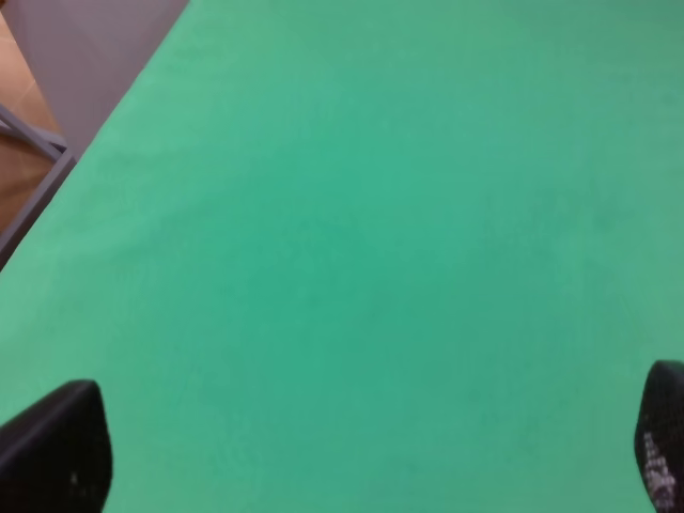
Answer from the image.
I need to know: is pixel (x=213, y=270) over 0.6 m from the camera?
no
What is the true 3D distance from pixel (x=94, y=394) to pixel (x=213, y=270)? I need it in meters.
approximately 0.268 m
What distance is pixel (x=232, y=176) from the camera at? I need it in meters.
approximately 0.420 m
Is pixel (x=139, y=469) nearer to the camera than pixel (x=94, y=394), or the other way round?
pixel (x=94, y=394)
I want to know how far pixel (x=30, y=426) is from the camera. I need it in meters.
approximately 0.102 m
